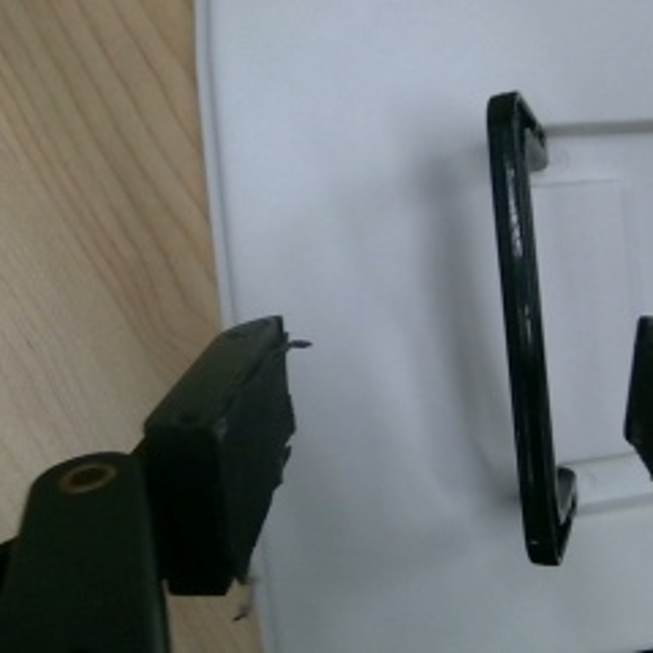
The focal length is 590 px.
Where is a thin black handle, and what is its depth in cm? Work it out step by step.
Pixel: (523, 314)
Edge pixels: (512, 92), (553, 564)
Apparent size = √((553 - 512)² + (564 - 92)²) = 474 px
Physical size ≈ 10.1 cm
Distance from the camera = focal length · physical size / apparent size = 590 · 10.1 / 474 = 12.6 cm
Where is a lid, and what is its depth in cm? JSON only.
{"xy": [368, 164], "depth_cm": 15.8}
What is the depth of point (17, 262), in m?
0.172
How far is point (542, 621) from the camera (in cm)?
17.5
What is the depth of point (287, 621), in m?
0.163
